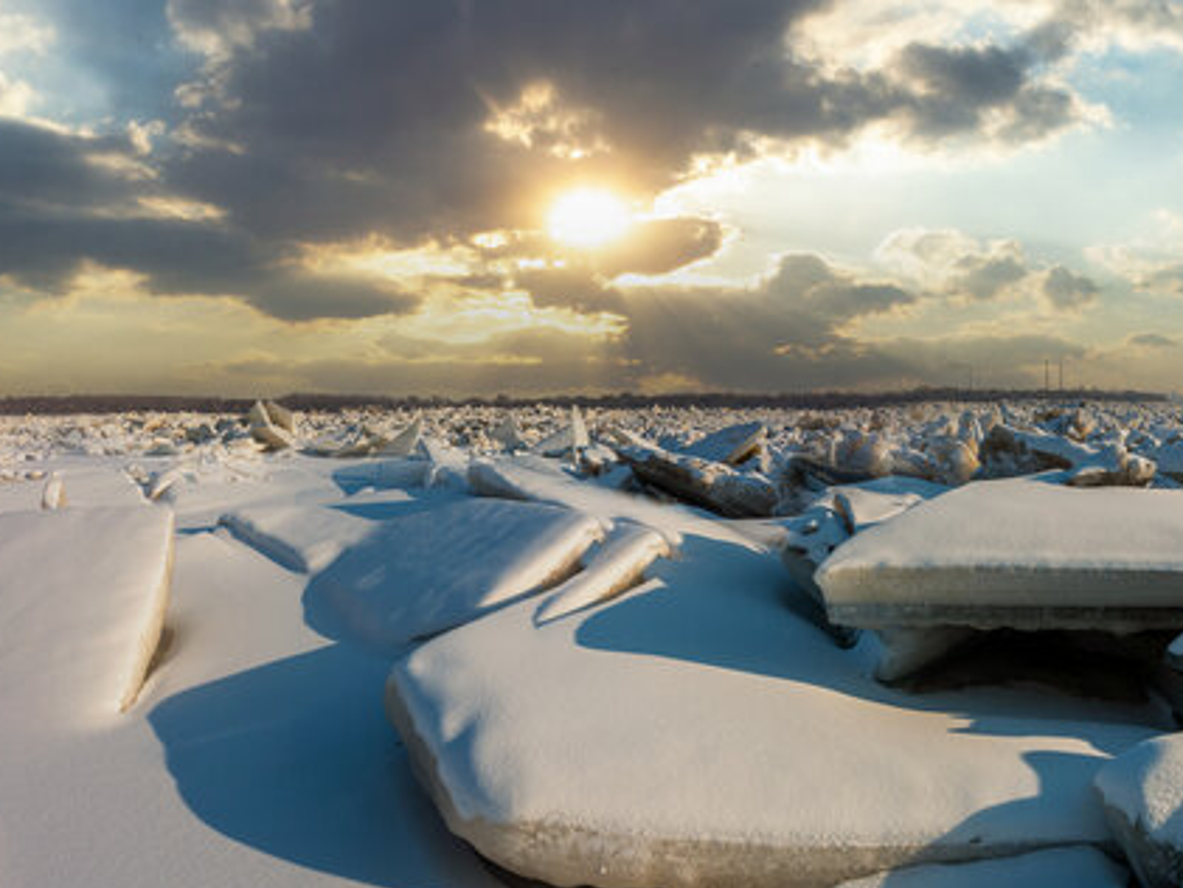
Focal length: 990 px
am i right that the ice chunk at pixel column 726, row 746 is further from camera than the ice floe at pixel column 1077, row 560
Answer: No.
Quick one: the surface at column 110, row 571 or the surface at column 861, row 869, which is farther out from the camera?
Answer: The surface at column 110, row 571.
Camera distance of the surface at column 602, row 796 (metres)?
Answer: 2.45 metres.
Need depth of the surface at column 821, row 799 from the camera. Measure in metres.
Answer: 2.52 metres.
